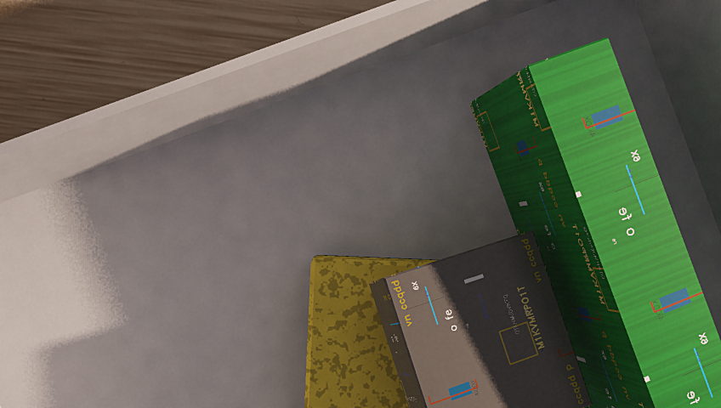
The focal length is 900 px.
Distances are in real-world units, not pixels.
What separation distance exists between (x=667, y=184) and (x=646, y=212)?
0.350 feet

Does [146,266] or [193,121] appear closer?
[193,121]

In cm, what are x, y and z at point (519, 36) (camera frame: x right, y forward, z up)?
(8.1, 46.2, 8.6)

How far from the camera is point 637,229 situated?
36.5 cm

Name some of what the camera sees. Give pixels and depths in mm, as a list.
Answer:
- box (480, 331): 388 mm

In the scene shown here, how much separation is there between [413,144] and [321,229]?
0.063 metres

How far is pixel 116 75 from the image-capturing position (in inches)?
17.98

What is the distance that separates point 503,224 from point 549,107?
109mm

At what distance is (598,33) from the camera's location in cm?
46.4

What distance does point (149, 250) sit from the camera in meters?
0.453

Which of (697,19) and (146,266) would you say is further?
(146,266)

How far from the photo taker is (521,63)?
1.515 ft

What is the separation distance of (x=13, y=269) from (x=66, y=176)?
0.055 meters

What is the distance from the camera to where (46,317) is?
17.72 inches

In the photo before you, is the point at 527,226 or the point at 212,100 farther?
the point at 527,226

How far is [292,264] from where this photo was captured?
0.455 m

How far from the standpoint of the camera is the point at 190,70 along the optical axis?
18.04 inches

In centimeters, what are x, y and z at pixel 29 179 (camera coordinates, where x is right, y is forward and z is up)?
(-15.2, 41.3, 1.1)
